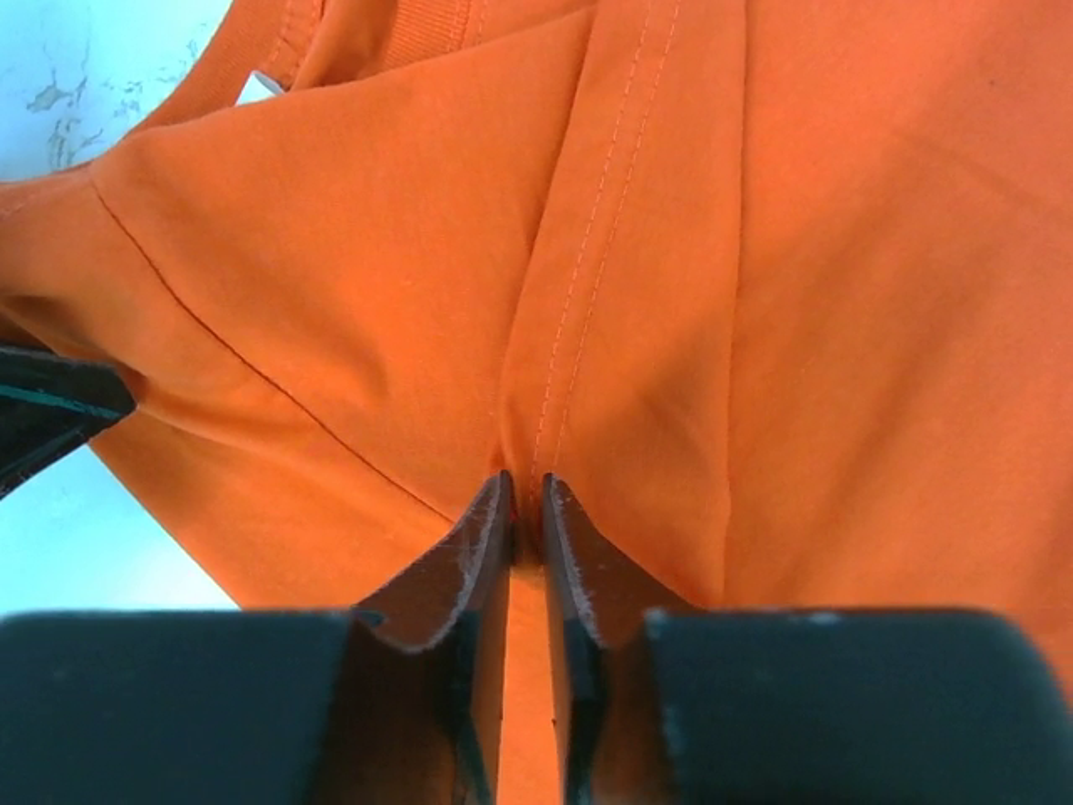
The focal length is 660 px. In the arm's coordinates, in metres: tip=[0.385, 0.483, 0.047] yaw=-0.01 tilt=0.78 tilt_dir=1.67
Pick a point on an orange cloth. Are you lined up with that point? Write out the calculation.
Orange cloth: at (716, 260)
Going straight down, the gripper lands at: (530, 484)
Error right in the picture: about 0.043 m
Error up in the picture: about 0.052 m
Picture right, in the arm's axes = (cos(yaw), sin(yaw)) = (cos(-0.01), sin(-0.01)) = (1.000, -0.010)
Picture up, in the arm's axes = (-sin(yaw), cos(yaw)) = (0.010, 1.000)
Move = error right * picture right + error up * picture up = 0.043 * (1.000, -0.010) + 0.052 * (0.010, 1.000) = (0.044, 0.052) m
New position = tip + move = (0.385, 0.483) + (0.044, 0.052) = (0.429, 0.535) m
Length of the move = sqrt(0.044^2 + 0.052^2) = 0.068 m
Lined up (within 0.02 m)? 0.068 >= 0.02, so no
